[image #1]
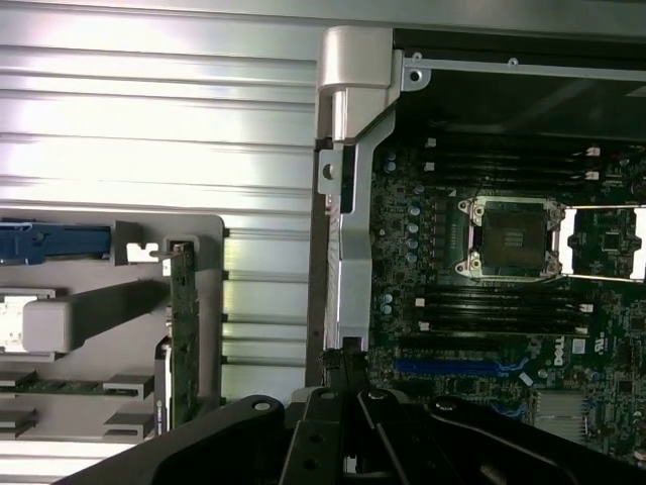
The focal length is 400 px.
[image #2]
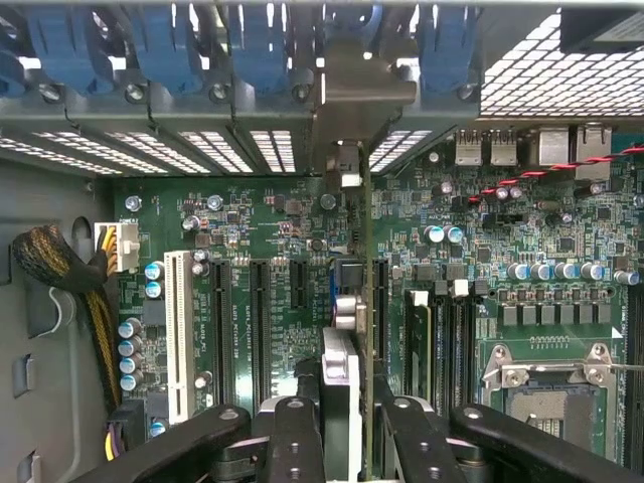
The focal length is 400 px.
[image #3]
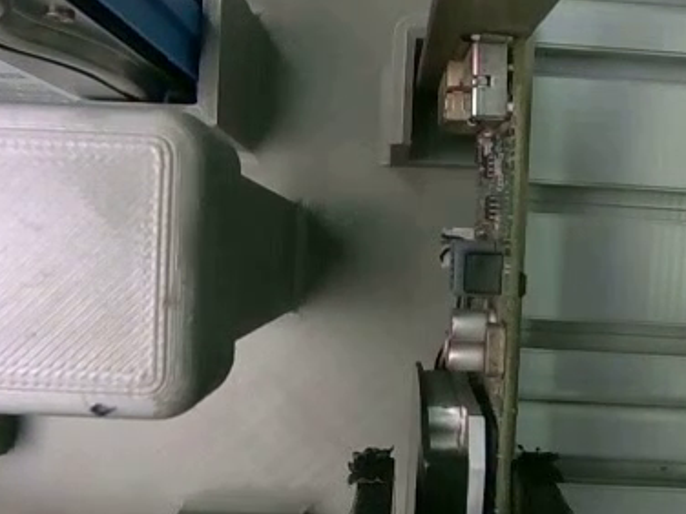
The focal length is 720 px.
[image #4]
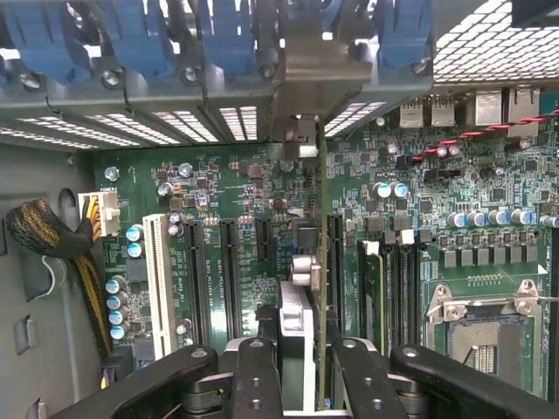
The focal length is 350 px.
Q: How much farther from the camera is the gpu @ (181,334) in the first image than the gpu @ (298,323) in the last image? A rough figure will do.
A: 177 mm
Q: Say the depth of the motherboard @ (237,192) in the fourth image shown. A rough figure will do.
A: 201 mm
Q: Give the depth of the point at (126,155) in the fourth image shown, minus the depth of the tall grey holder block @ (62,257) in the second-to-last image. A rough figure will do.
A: 130 mm
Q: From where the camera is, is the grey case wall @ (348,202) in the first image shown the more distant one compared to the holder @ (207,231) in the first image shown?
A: no
